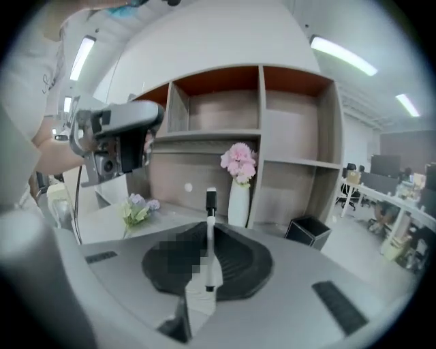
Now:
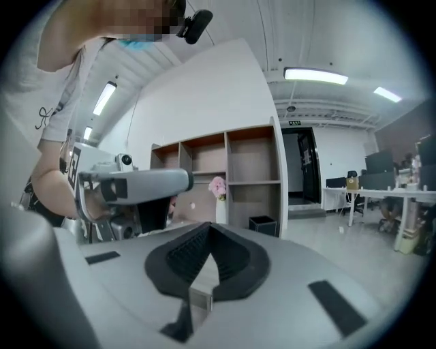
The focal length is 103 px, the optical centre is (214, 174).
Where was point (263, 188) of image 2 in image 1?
[304, 171]
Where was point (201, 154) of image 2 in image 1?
[208, 106]
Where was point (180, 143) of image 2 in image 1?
[171, 84]
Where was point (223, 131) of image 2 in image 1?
[255, 64]
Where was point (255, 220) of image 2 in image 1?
[305, 226]
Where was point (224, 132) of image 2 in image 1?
[258, 65]
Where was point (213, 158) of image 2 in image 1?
[228, 113]
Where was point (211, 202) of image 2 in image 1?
[220, 185]
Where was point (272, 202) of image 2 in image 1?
[312, 192]
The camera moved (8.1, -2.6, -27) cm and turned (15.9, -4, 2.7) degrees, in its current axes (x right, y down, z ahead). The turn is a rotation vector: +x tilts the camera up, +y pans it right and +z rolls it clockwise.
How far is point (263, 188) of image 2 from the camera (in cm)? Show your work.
Match in image 1: (304, 171)
Lens distortion: too large to triangulate
Depth by eye: about 55.6 cm
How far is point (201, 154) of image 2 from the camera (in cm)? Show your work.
Match in image 1: (208, 106)
Lens distortion: too large to triangulate
Depth by eye: about 72.6 cm
